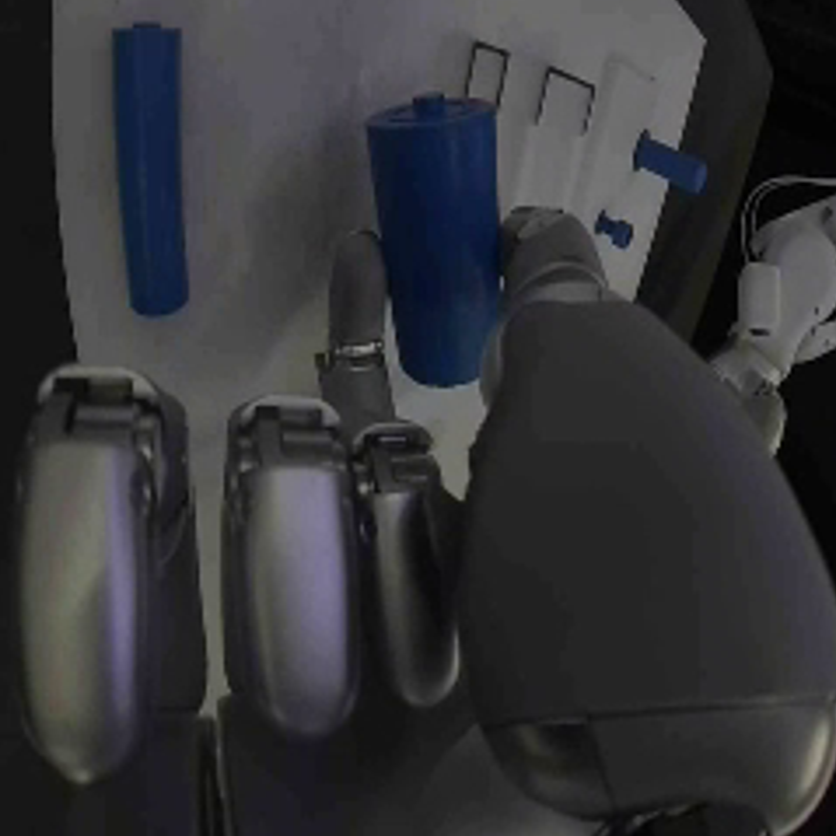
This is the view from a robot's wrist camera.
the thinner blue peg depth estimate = 8.1 centimeters.
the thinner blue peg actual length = 5.0 centimeters.
